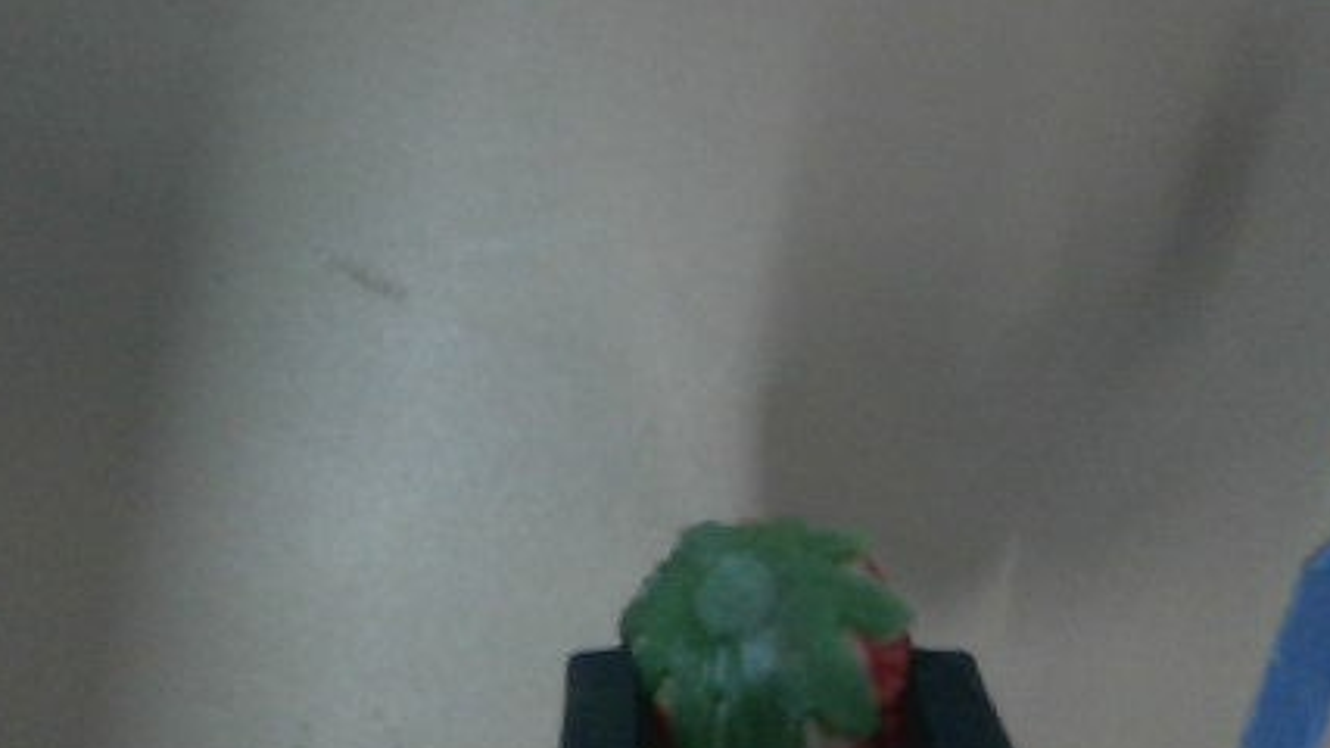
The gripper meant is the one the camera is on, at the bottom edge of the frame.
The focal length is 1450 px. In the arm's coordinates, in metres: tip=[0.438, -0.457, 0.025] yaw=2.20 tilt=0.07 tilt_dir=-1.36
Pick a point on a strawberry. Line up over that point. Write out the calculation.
Strawberry: pixel (764, 637)
Where the gripper would land: (771, 743)
Gap right in the picture ≈ 0.000 m
Gap up in the picture ≈ 0.020 m
Picture right, in the arm's axes = (cos(yaw), sin(yaw)) = (cos(2.20), sin(2.20)) = (-0.589, 0.808)
Picture up, in the arm's axes = (-sin(yaw), cos(yaw)) = (-0.808, -0.589)
Move = gap right * picture right + gap up * picture up = 0.000 * (-0.589, 0.808) + 0.020 * (-0.808, -0.589) = (-0.016, -0.012) m
New position = tip + move = (0.438, -0.457) + (-0.016, -0.012) = (0.422, -0.469) m
Distance to move = sqrt((-0.016)^2 + (-0.012)^2) = 0.02000 m
Lined up already (within 0.02 m)? 0.02000 >= 0.02, so no
